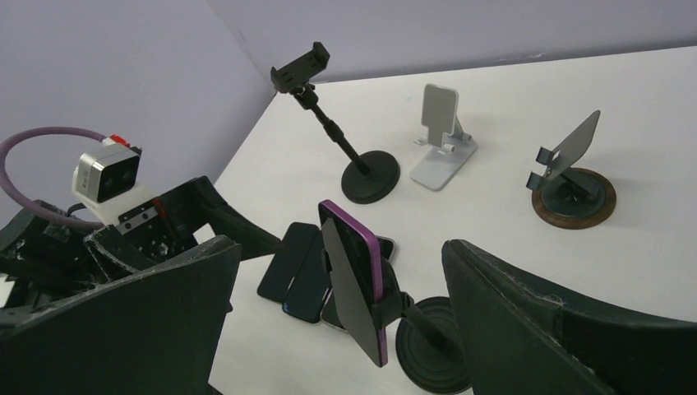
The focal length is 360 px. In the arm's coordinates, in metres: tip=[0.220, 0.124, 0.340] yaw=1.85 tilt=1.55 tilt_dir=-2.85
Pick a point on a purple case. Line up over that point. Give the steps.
Purple case: pixel (339, 216)
Going straight down, the gripper lands at: (488, 385)
Offset right in the image ≈ -0.040 m
Offset up in the image ≈ 0.069 m
Image right, in the arm's axes = (cos(yaw), sin(yaw)) = (cos(1.85), sin(1.85)) = (-0.276, 0.961)
Image up, in the arm's axes = (-sin(yaw), cos(yaw)) = (-0.961, -0.276)
Move = offset right * image right + offset up * image up = -0.040 * (-0.276, 0.961) + 0.069 * (-0.961, -0.276) = (-0.055, -0.057) m
New position = tip + move = (0.220, 0.124) + (-0.055, -0.057) = (0.165, 0.067) m
Distance to move = sqrt((-0.055)^2 + (-0.057)^2) = 0.079 m
Already lined up (within 0.02 m)? 0.079 >= 0.02, so no
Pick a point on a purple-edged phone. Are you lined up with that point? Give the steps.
Purple-edged phone: pixel (352, 246)
Going straight down, the gripper lands at: (488, 385)
Offset right in the image ≈ -0.036 m
Offset up in the image ≈ 0.049 m
Image right, in the arm's axes = (cos(yaw), sin(yaw)) = (cos(1.85), sin(1.85)) = (-0.276, 0.961)
Image up, in the arm's axes = (-sin(yaw), cos(yaw)) = (-0.961, -0.276)
Move = offset right * image right + offset up * image up = -0.036 * (-0.276, 0.961) + 0.049 * (-0.961, -0.276) = (-0.037, -0.048) m
New position = tip + move = (0.220, 0.124) + (-0.037, -0.048) = (0.183, 0.076) m
Distance to move = sqrt((-0.037)^2 + (-0.048)^2) = 0.061 m
Lined up (within 0.02 m)? 0.061 >= 0.02, so no
